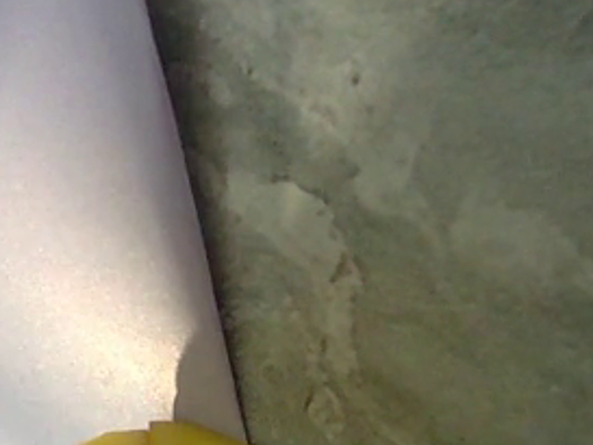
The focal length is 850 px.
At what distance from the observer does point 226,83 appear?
0.235ft

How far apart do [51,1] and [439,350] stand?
0.150ft

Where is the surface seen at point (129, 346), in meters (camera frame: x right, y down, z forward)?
(-0.018, 0.013, 0.090)

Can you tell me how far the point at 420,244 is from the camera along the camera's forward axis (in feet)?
0.214

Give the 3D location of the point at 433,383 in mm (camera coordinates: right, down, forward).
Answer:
(10, 12, 69)

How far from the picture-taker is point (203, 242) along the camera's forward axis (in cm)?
8.0

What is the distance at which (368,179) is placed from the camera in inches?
2.60

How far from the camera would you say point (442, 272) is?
0.065 meters

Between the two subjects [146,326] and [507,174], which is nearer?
[507,174]

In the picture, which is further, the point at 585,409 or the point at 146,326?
the point at 146,326

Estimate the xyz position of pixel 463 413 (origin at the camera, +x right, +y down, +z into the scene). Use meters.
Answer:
(0.012, 0.014, 0.069)

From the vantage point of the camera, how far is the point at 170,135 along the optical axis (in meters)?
0.076

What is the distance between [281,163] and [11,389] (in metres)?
0.060

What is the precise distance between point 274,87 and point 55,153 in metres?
0.028

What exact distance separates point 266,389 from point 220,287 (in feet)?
0.034

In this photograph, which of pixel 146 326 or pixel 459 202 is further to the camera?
pixel 146 326

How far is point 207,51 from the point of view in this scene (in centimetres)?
7.1

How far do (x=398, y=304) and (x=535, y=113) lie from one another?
19 millimetres

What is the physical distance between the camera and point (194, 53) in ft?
0.237

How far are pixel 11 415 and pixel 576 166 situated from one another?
86 mm

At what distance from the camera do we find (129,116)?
76 millimetres
